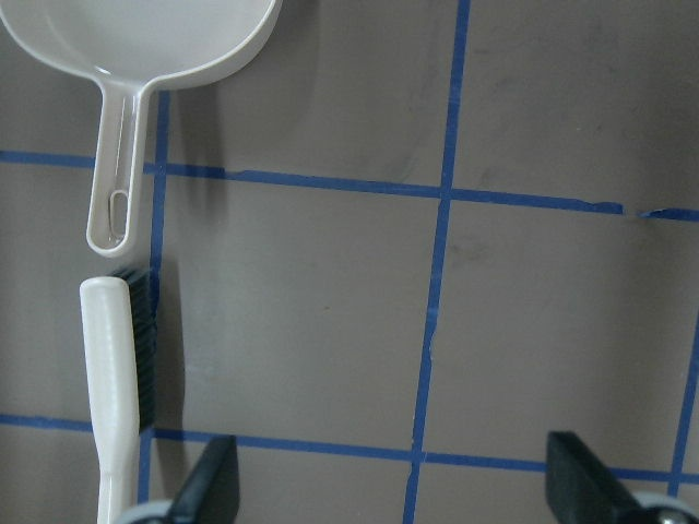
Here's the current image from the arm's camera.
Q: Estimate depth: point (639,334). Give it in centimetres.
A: about 44.4 centimetres
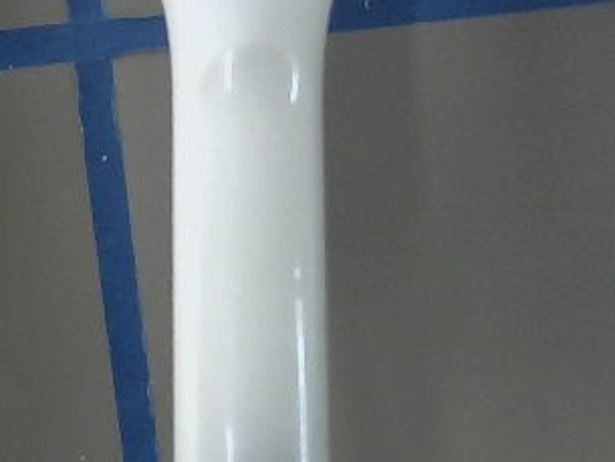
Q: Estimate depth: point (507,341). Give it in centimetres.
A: about 26.8 centimetres
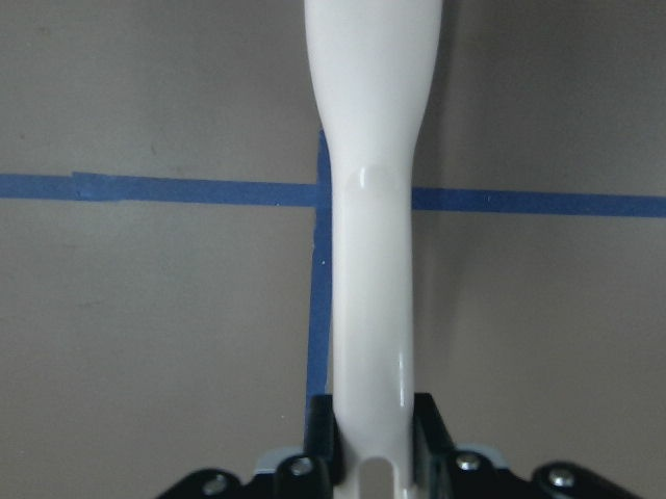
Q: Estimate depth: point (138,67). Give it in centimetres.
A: about 18.1 centimetres
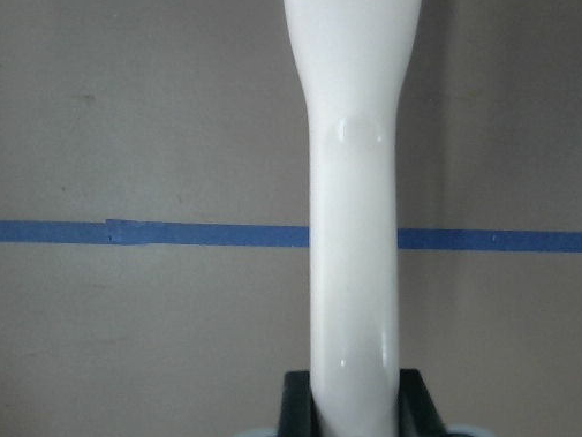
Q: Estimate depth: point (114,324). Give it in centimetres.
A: about 24.9 centimetres
